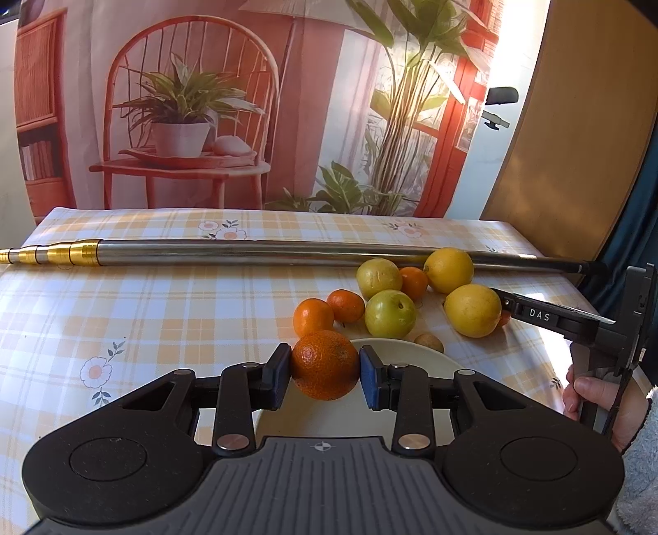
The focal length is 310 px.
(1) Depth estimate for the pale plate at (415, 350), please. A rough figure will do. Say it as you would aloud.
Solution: two hundred forty-four millimetres
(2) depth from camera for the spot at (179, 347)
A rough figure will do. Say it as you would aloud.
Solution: two hundred thirty-four millimetres
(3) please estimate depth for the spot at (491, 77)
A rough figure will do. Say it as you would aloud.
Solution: five hundred sixty-three millimetres
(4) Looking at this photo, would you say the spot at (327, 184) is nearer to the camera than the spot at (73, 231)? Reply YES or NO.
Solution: NO
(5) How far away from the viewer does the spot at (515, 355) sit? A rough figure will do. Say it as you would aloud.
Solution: two hundred ninety millimetres
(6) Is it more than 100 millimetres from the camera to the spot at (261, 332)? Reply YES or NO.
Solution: YES
